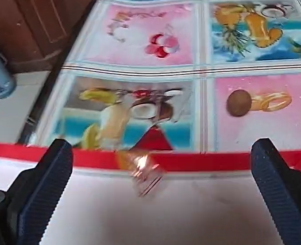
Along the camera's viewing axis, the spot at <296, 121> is 21.3 cm out.
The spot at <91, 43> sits 31.2 cm from the camera.
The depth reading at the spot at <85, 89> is 27.0 cm.
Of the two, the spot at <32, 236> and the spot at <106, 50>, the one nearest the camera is the spot at <32, 236>.
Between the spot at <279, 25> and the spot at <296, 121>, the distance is 14.5 cm.
